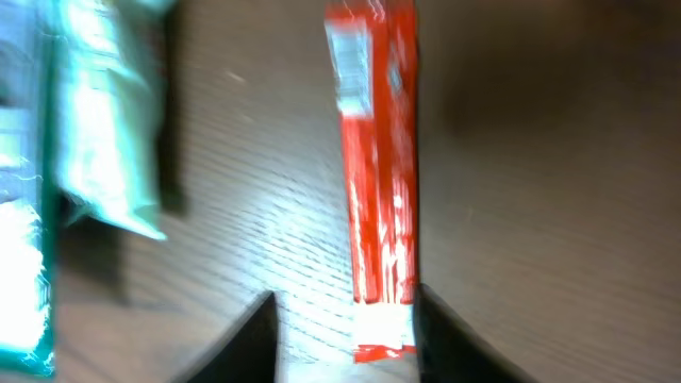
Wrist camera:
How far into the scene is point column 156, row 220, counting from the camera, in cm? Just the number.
18.0
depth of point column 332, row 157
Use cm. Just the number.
15.2
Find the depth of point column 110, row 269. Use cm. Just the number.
19.1
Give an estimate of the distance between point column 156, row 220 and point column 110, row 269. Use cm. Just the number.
4.4
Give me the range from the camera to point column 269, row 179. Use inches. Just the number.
6.3
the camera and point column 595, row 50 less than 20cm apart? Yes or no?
Yes.
